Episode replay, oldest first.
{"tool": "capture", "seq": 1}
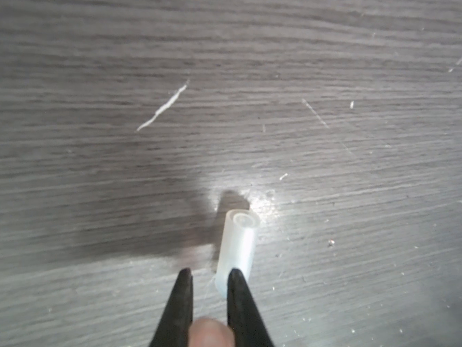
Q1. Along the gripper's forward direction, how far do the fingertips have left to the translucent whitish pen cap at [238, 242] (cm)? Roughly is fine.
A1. 1

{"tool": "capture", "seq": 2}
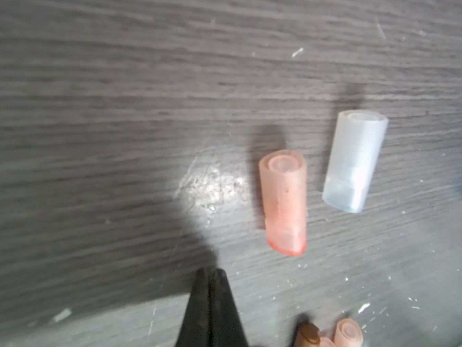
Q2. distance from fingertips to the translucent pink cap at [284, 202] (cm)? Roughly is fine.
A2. 5

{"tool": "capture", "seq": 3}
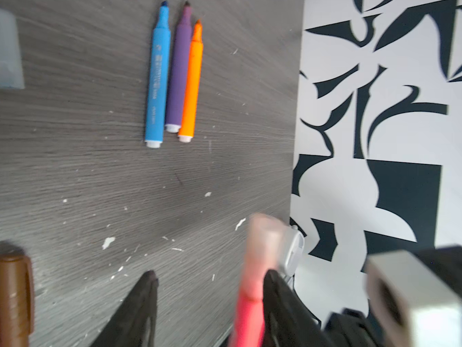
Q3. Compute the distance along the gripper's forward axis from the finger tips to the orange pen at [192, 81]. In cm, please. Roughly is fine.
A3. 18

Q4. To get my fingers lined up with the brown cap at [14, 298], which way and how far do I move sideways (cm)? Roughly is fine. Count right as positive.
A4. -11

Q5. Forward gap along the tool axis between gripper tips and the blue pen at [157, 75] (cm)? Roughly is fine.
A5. 15

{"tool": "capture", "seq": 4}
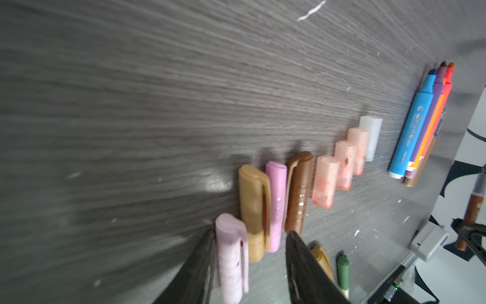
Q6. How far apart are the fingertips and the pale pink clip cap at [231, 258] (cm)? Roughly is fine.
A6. 1

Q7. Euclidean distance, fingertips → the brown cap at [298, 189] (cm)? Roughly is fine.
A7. 4

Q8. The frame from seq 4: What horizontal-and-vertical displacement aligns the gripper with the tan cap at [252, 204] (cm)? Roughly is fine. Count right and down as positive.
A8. (+0, -2)

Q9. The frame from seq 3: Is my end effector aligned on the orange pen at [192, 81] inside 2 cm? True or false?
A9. false

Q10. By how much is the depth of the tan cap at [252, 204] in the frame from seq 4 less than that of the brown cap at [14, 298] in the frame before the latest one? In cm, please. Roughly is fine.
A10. 4

